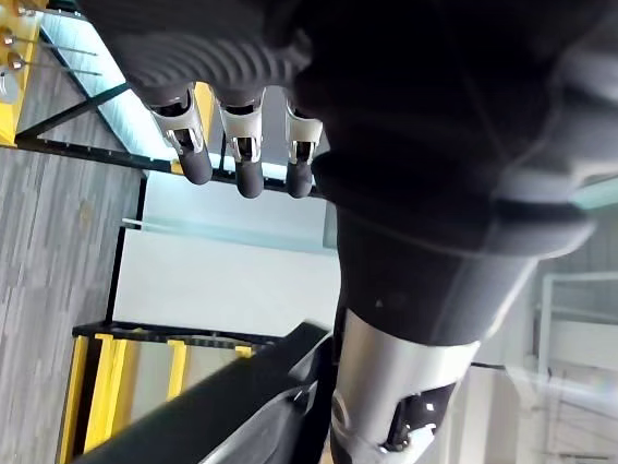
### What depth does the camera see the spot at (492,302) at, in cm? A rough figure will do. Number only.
7

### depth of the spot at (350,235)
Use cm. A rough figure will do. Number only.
7

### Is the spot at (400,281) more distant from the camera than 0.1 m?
no

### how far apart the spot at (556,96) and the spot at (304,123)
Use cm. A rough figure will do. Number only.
10

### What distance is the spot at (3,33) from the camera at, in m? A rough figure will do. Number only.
0.75

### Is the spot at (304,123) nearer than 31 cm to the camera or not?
yes

